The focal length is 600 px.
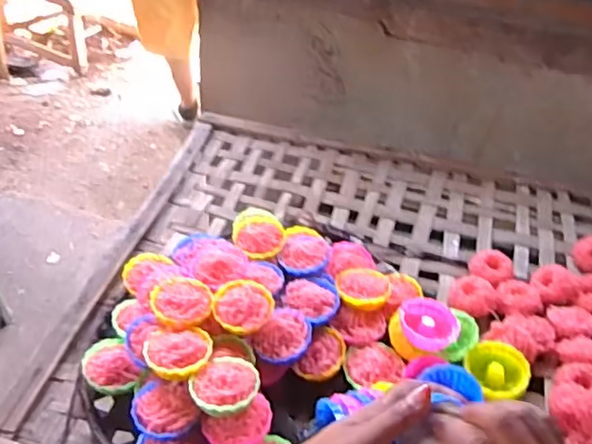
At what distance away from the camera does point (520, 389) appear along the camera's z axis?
589 mm

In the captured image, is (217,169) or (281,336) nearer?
(281,336)

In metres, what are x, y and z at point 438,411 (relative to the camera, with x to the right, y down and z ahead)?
(0.096, 0.128, 0.403)

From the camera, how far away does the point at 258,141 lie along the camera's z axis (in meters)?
0.951

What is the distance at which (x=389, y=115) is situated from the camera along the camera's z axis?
3.596 feet

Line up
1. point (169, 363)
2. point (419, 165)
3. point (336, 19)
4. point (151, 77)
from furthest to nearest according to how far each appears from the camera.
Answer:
point (151, 77) > point (336, 19) > point (419, 165) > point (169, 363)

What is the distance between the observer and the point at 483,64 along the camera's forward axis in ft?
3.217

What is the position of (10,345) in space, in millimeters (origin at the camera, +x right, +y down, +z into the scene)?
(-688, 297, 1444)

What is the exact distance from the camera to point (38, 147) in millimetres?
2064

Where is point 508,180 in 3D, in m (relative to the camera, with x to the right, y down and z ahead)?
(0.317, -0.062, 0.892)

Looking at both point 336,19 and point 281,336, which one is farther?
point 336,19

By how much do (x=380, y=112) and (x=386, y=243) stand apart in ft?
1.256

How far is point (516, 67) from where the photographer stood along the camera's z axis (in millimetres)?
963

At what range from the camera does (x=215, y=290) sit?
621 millimetres

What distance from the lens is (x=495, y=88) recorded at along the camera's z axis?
98.9 cm

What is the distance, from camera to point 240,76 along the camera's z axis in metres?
1.126

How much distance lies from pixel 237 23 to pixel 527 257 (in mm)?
640

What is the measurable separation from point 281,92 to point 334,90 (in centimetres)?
10.5

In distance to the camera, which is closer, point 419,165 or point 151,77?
point 419,165

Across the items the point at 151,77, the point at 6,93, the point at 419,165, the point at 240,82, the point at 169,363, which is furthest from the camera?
the point at 151,77

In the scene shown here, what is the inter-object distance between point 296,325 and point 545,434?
28.8cm

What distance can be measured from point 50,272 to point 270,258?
3.600ft

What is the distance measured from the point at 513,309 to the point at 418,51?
513 millimetres
